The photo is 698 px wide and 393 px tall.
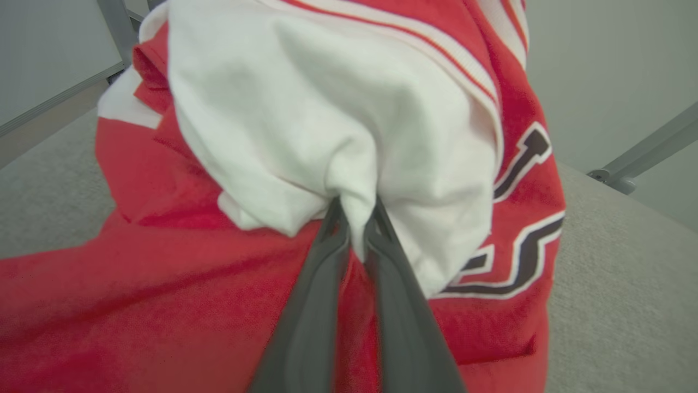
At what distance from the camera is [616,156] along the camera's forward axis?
0.48 m

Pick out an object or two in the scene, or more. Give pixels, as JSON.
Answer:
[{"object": "garment", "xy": [306, 125]}]

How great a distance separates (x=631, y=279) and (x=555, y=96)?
1.303 feet

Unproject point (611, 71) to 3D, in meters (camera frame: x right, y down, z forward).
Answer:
(0.402, -0.178, 0.385)

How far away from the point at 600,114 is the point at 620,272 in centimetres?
43.0

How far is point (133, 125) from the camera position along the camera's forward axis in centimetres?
11.2

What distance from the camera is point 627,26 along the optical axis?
0.34 meters

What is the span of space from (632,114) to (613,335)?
494mm

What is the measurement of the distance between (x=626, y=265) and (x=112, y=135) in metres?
0.29

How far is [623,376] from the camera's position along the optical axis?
115mm

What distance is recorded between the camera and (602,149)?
47.8 cm

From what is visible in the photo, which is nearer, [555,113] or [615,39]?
[615,39]

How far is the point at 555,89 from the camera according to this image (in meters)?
0.43

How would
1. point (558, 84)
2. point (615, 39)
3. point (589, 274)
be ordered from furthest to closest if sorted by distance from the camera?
point (558, 84) → point (615, 39) → point (589, 274)

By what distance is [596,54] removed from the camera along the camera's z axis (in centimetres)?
37.6

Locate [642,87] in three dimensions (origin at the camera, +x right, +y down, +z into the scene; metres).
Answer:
(0.457, -0.157, 0.387)

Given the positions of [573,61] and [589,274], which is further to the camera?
[573,61]

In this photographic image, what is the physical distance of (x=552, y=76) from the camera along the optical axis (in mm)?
417
